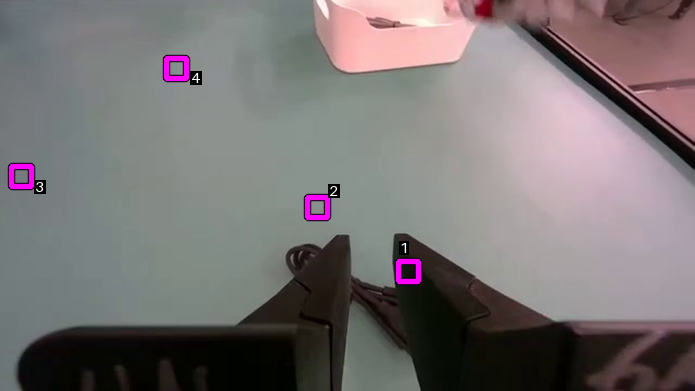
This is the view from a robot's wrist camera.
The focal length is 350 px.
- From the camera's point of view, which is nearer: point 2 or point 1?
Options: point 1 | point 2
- point 1
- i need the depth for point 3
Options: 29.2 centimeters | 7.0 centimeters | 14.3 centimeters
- 29.2 centimeters
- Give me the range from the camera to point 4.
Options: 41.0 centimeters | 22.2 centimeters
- 41.0 centimeters
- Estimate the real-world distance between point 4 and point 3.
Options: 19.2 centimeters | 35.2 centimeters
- 19.2 centimeters
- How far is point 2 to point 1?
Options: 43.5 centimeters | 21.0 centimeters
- 21.0 centimeters
